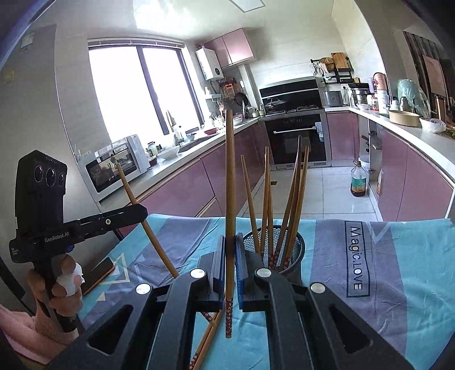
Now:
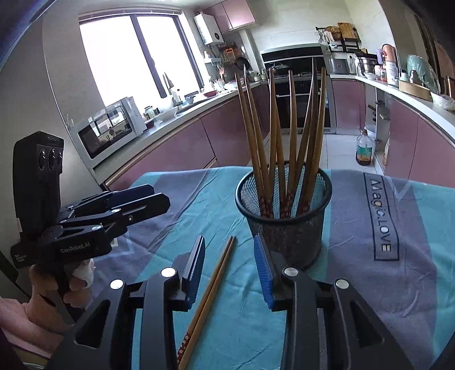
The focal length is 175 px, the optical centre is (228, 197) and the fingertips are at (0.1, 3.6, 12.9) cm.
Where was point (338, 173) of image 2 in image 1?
[322, 223]
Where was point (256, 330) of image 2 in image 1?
[249, 351]
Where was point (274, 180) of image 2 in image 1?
[265, 241]
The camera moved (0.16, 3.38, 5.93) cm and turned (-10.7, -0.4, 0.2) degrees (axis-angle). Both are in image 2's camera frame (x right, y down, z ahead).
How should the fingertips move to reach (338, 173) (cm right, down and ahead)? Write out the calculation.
Match in image 1: (322, 223)
Lens distortion: too large to triangulate
Estimated depth ≈ 25.9 cm
Right of the camera ≈ 19.0 cm
Down from the camera ≈ -4.0 cm
Offset = (right, down, depth) - fingertips = (19.0, -4.0, 25.9) - (0.1, 3.6, 12.9) = (18.9, -7.6, 13.0) cm
Would the fingertips close on that exact spot? no
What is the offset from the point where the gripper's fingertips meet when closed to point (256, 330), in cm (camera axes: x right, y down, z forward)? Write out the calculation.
Match in image 1: (249, 351)
Lens distortion: too large to triangulate
Estimated depth ≈ 13.8 cm
Right of the camera ≈ 2.8 cm
Down from the camera ≈ 13.5 cm
Offset = (right, down, depth) - fingertips = (2.8, 13.5, 13.8) - (0.1, 3.6, 12.9) = (2.7, 9.9, 0.9) cm
Would the fingertips close on that exact spot? no
